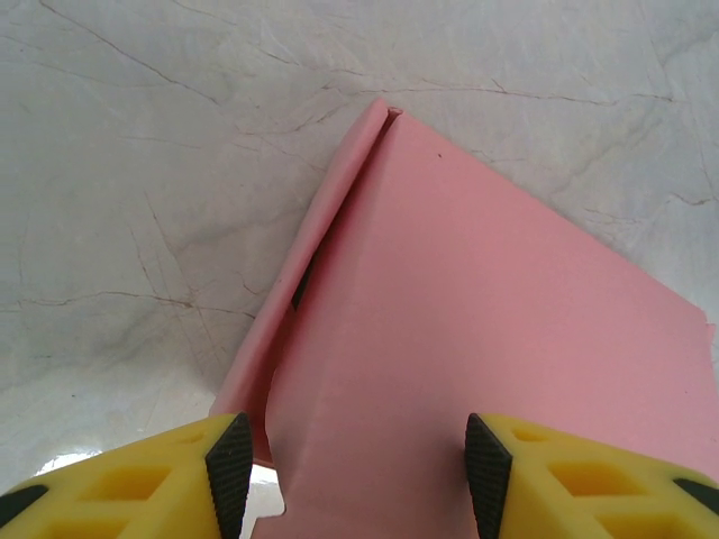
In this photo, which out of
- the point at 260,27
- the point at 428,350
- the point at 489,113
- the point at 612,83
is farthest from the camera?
the point at 612,83

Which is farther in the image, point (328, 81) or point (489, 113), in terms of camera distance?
point (489, 113)

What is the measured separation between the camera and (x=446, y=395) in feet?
0.320

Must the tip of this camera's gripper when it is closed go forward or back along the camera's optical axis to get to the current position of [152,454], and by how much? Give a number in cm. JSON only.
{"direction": "back", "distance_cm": 2.2}

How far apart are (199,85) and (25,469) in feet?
0.424

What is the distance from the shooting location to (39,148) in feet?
0.423

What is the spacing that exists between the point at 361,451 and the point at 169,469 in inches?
1.38

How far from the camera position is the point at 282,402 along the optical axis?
0.340 ft

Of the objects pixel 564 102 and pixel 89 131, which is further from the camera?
pixel 564 102

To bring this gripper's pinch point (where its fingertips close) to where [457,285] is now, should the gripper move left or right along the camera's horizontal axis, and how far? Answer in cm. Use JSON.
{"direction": "right", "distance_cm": 2.5}

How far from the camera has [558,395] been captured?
11.4cm

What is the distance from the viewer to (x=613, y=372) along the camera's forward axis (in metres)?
0.128

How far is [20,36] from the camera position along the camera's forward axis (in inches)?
4.99

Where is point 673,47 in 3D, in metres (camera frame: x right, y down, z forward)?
(0.155, -0.108, 0.211)

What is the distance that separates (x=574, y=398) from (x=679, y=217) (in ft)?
0.505

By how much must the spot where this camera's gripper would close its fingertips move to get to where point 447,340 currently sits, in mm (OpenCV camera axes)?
(21, -19, 10)

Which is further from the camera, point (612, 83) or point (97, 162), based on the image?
point (612, 83)

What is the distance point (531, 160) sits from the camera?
186 mm

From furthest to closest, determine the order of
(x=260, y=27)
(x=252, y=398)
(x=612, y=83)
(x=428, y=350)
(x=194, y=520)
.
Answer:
(x=612, y=83)
(x=260, y=27)
(x=252, y=398)
(x=428, y=350)
(x=194, y=520)

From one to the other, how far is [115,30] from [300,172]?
0.231ft

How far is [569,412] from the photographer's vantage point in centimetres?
11.4

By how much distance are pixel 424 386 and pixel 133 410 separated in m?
0.097

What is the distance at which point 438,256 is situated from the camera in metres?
0.109

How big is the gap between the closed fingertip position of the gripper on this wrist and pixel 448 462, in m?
0.020

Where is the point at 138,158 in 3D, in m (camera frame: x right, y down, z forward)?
(-0.067, -0.035, 0.138)

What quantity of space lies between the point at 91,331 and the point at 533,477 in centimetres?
12.9

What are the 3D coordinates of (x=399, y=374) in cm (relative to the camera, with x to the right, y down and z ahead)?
(1.0, 2.2, 9.4)
